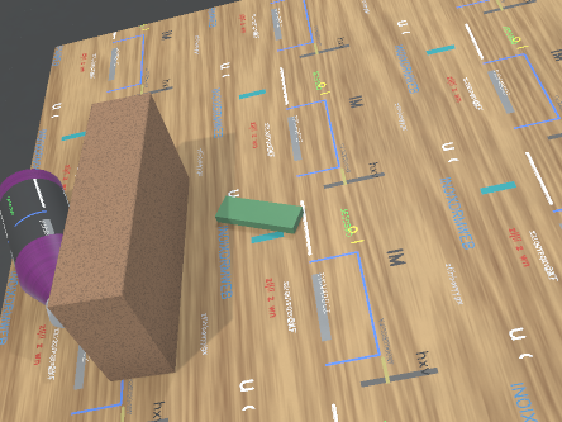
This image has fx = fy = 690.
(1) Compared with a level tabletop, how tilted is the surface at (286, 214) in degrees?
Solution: 0
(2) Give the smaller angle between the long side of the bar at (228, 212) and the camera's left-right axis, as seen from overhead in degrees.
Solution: 21
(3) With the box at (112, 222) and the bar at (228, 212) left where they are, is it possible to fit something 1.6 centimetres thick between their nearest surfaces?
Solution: Yes
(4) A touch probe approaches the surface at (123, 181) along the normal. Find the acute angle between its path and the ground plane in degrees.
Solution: 90
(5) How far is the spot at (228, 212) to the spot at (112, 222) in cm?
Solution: 13.7
